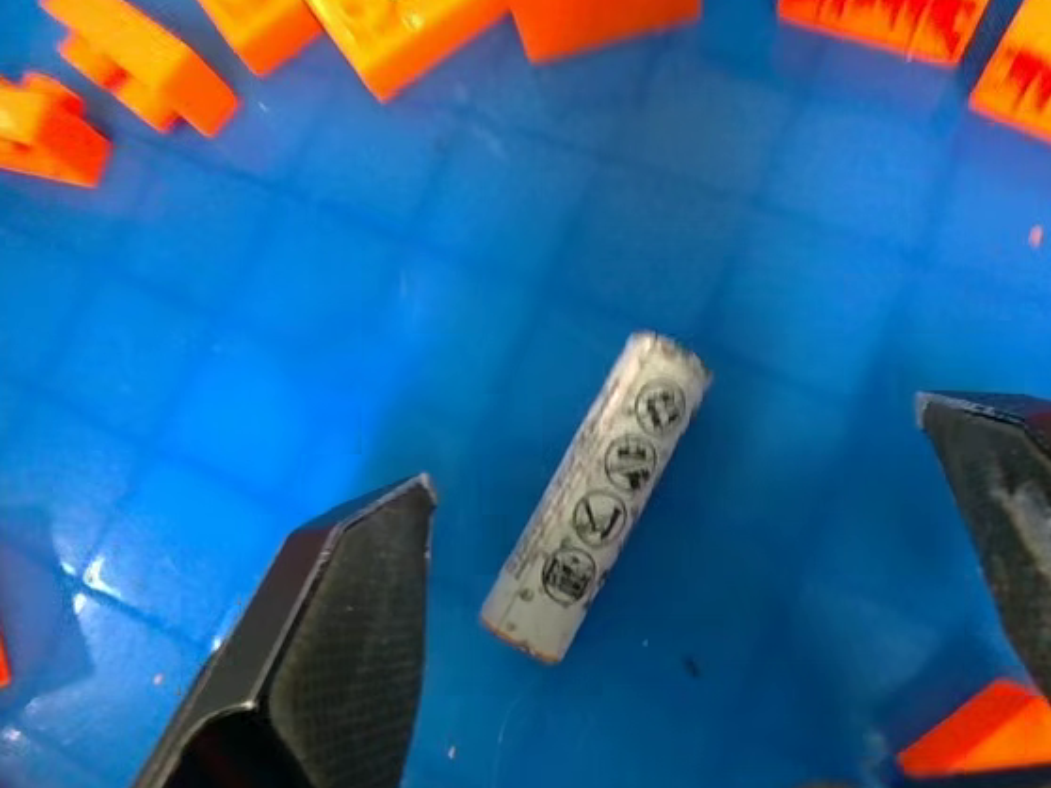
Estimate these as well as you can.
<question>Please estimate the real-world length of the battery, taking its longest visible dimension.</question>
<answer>~5.3 cm</answer>
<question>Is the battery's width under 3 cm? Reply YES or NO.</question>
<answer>YES</answer>
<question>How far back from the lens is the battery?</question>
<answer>~11.5 cm</answer>
